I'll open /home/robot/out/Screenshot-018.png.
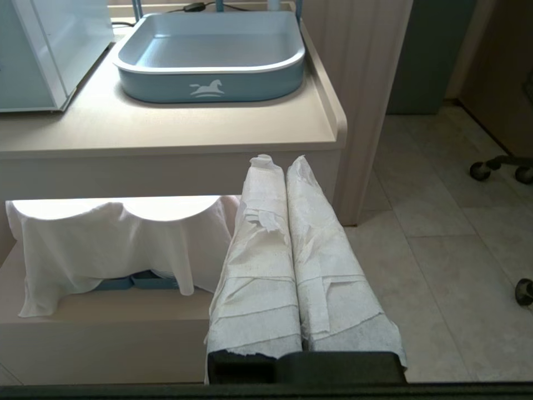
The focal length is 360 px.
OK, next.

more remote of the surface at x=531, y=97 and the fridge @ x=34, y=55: surface at x=531, y=97
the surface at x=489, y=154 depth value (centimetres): 199
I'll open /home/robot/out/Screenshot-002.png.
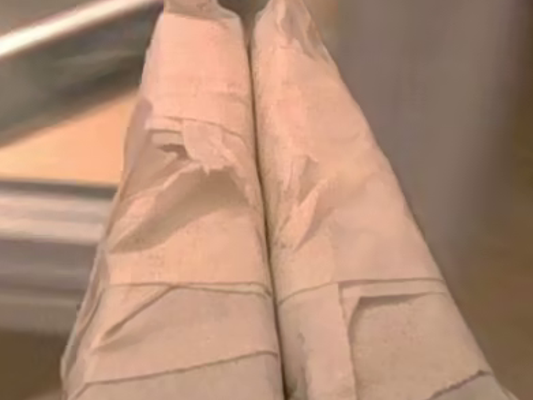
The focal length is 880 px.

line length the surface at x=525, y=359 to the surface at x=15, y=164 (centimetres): 122
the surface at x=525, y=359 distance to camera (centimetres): 157
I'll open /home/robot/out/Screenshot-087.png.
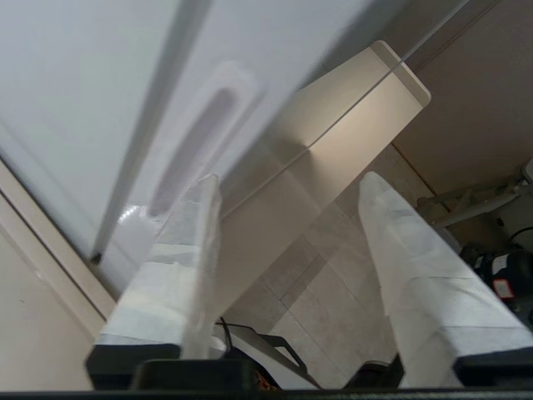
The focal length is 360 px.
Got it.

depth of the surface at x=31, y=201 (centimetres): 34
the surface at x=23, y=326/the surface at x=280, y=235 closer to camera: surface at x=23, y=326
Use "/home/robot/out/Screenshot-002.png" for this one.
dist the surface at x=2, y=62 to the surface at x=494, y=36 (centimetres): 33
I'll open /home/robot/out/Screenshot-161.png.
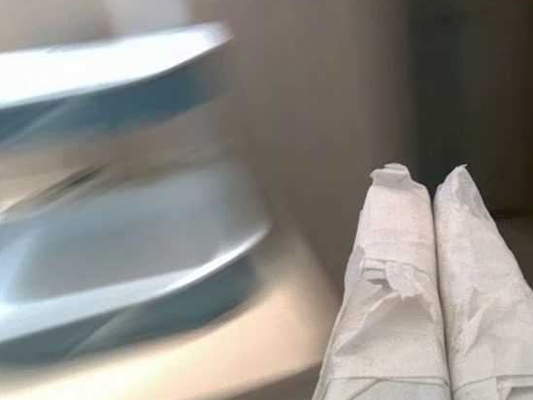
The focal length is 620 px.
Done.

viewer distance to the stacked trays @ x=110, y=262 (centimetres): 85
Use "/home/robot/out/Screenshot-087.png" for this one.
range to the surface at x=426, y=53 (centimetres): 188
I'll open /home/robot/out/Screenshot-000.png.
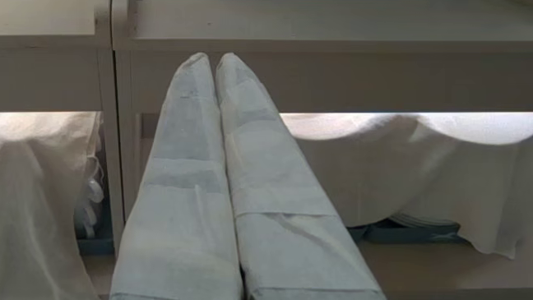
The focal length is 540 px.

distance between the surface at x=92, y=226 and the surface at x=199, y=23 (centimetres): 47
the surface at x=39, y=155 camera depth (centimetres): 75
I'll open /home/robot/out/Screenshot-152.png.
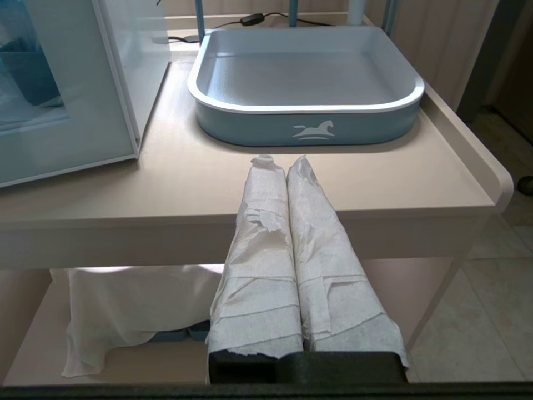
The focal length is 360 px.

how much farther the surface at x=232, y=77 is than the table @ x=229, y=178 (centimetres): 22
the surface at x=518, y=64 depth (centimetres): 212
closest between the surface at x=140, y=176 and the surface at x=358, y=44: surface at x=140, y=176
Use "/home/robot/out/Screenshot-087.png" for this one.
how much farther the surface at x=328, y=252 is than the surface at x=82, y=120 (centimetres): 153
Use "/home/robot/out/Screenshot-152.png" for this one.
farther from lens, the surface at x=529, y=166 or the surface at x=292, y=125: surface at x=529, y=166
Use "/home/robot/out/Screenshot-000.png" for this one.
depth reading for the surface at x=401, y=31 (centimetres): 55
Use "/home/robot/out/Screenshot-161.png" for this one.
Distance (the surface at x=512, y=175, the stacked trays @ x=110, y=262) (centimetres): 218
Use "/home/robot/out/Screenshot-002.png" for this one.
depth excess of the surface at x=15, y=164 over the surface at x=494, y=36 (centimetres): 23
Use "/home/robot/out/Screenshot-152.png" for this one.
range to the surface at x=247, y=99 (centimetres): 61
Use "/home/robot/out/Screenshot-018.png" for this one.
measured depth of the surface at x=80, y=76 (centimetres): 65
